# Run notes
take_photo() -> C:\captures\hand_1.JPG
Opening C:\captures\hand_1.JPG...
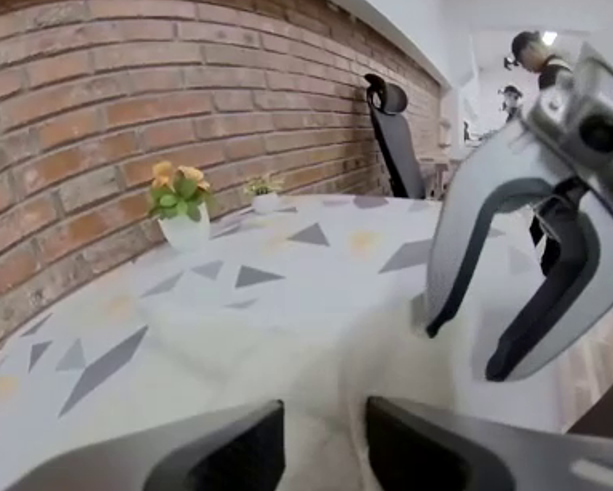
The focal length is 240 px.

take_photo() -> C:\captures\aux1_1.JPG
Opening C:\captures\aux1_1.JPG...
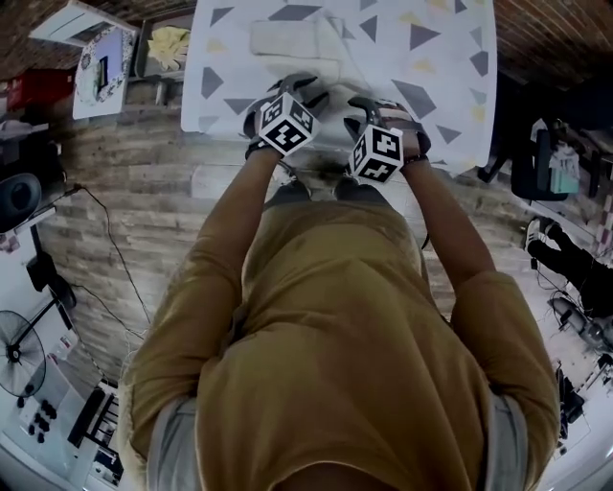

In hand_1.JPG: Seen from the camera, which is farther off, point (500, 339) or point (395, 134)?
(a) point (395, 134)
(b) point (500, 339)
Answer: a
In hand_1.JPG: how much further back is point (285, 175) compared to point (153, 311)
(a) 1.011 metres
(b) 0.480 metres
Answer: b
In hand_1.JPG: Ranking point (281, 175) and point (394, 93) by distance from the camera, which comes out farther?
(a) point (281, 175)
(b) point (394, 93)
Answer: b
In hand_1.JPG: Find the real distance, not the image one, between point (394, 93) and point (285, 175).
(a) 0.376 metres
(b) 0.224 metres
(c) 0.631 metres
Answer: c
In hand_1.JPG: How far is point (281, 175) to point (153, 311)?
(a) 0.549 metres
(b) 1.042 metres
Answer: a
